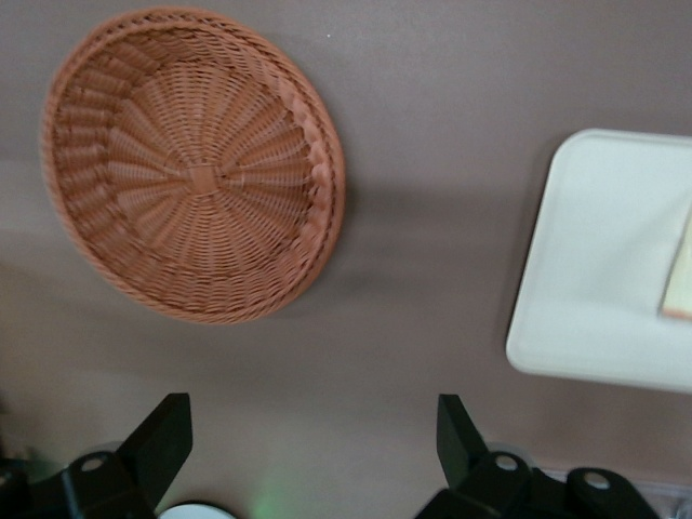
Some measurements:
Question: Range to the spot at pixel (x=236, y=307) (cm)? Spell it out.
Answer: forty-four centimetres

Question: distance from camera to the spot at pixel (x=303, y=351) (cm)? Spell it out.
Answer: fifty-one centimetres

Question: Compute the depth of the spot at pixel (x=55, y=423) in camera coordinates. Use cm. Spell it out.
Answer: fifty-nine centimetres

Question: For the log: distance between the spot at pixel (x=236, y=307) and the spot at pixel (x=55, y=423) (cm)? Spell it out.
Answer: thirty-seven centimetres

